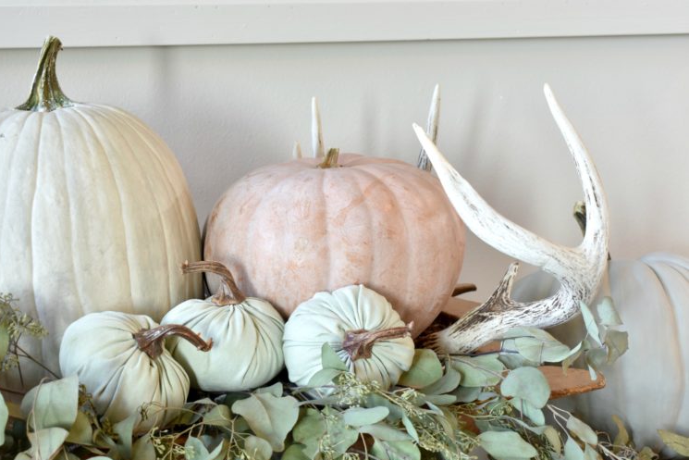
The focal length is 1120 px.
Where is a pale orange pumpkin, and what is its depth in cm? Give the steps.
Location: (339, 232)
Edges: (208, 221), (463, 243)
Span in the image = sqrt((463 - 208)**2 + (243 - 221)**2) = 256 px
True span ~ 22.0 cm
Depth = focal length * true span / span in the image = 1120 * 22.0 / 256 = 96.2 cm
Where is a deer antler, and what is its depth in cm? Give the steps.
Location: (525, 248)
Edges: (496, 339), (566, 117)
Span in the image = sqrt((566 - 496)**2 + (339 - 117)**2) = 233 px
True span ~ 19.9 cm
Depth = focal length * true span / span in the image = 1120 * 19.9 / 233 = 95.7 cm
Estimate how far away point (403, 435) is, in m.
0.846
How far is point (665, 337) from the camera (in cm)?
108.9
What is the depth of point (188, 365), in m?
0.888
